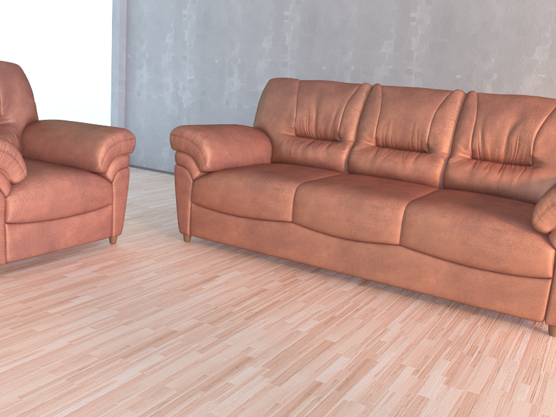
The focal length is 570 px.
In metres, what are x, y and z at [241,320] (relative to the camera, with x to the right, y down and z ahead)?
(-0.14, 0.44, 2.25)

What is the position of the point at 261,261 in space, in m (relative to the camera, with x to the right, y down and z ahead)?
(-0.09, 0.28, 3.01)

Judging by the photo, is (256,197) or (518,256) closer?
(518,256)

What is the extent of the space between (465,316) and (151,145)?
12.7 ft

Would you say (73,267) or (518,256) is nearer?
(518,256)

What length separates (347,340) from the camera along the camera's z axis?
2.14m

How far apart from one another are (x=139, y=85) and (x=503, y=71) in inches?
130

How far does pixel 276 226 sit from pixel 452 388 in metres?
1.30

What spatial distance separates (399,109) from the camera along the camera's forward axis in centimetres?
325

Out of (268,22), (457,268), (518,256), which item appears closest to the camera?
(518,256)

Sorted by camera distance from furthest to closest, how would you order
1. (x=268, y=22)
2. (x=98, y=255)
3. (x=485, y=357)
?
(x=268, y=22) > (x=98, y=255) > (x=485, y=357)

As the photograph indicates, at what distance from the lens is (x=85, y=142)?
2944 millimetres

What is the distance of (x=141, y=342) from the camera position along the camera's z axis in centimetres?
200

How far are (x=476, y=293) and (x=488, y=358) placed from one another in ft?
1.33

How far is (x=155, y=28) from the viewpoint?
5.34 meters

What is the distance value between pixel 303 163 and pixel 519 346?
5.46 ft

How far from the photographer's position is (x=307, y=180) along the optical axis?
296 cm

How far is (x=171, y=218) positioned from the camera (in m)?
3.78

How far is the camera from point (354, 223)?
105 inches

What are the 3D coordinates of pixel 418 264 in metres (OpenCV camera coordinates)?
(0.63, 0.25, 2.56)

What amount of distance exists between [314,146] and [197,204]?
0.79 m

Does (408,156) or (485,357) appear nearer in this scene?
(485,357)

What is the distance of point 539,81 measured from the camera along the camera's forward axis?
149 inches
